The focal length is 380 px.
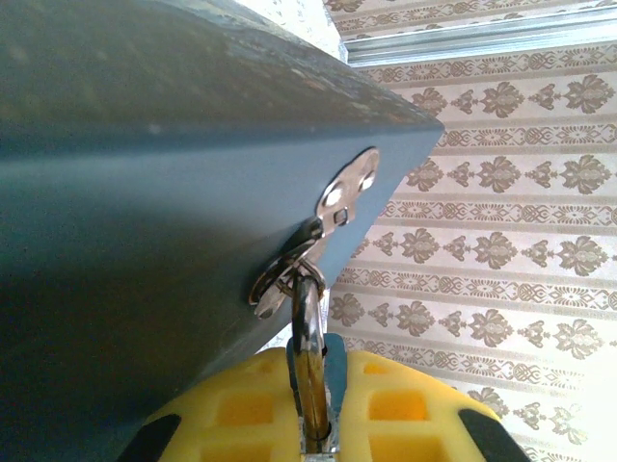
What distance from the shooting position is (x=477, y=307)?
68.3cm

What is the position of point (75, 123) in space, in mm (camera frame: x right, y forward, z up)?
(-21, 33, 10)

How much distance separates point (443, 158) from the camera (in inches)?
28.42

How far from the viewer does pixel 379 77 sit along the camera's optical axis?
0.782 meters

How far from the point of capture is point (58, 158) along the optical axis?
0.031 metres

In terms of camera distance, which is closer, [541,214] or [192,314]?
[192,314]

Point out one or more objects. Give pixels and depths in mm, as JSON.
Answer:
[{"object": "dark blue tin", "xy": [145, 192], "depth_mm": 40}]

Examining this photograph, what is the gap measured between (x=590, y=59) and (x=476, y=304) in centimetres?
47.3

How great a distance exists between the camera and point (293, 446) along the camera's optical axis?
56 millimetres

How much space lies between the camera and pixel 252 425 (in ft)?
0.199

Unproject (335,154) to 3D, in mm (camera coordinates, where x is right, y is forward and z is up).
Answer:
(5, 72, 15)

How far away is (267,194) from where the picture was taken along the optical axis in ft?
0.197

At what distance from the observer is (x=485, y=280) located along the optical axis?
2.237ft

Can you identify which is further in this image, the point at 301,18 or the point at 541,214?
the point at 541,214

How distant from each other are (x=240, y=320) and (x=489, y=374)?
2.348ft

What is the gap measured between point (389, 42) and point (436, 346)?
602 mm

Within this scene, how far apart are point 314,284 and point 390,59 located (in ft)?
2.596
